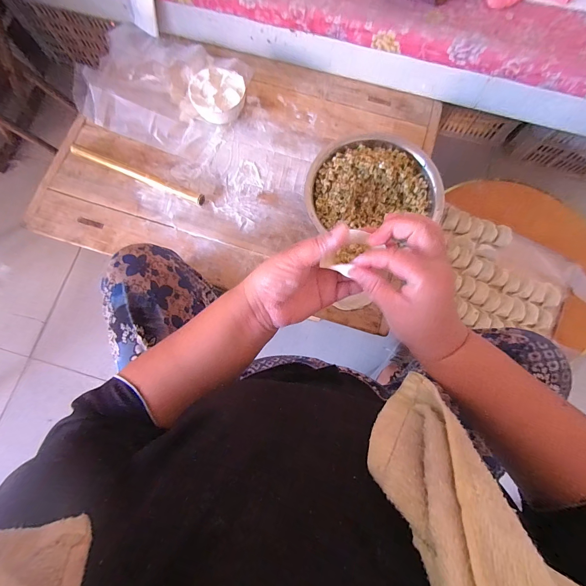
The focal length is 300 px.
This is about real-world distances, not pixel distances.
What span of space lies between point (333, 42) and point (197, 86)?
310mm

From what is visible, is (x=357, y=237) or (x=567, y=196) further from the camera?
(x=567, y=196)

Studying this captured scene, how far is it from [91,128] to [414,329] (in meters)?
0.798

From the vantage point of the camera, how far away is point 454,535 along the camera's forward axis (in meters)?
0.165

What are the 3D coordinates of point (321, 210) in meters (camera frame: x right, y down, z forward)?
(0.054, -0.160, 0.572)

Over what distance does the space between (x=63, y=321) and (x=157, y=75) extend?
712 mm

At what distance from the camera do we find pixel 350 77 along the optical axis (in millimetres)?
700

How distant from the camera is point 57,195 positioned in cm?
63.9

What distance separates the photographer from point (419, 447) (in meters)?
0.225

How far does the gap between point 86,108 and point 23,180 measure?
54.4 cm

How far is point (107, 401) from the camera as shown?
28.8 centimetres

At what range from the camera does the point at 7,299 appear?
3.285 feet

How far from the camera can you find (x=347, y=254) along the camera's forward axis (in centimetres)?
31.4

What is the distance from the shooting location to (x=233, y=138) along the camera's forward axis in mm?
666

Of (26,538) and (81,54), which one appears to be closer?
(26,538)

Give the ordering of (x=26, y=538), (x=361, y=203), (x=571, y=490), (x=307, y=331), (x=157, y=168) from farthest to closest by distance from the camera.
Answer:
(x=307, y=331) > (x=157, y=168) > (x=361, y=203) > (x=571, y=490) > (x=26, y=538)

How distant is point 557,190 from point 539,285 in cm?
57.7

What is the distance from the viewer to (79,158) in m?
0.633

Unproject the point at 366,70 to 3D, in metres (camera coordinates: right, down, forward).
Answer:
(0.167, -0.510, 0.678)

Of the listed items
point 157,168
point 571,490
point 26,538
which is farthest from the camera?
point 157,168

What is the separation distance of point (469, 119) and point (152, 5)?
944 millimetres

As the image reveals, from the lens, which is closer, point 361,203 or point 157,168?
point 361,203

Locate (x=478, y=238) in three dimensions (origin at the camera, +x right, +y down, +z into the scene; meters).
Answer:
(0.466, -0.136, 0.744)
